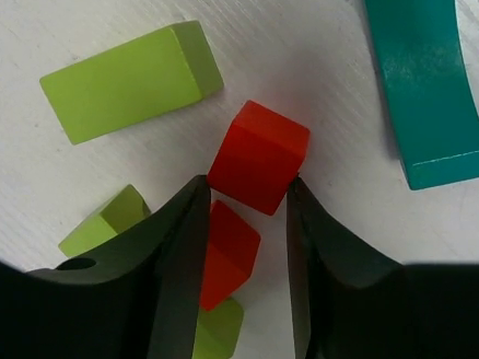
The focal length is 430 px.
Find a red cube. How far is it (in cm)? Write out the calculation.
Location: (260, 155)
Opposite edges: (238, 201), (280, 115)
Span in pixels = sqrt((280 - 238)^2 + (201 - 115)^2) = 96 px
Physical span ≈ 3.3 cm
Distance from the camera = focal length * physical span / span in pixels = 430 * 3.3 / 96 = 14.8 cm
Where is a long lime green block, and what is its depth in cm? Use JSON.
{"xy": [219, 325], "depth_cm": 16.8}
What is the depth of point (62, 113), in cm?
13.8
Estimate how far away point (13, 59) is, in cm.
16.2
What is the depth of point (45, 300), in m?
0.04
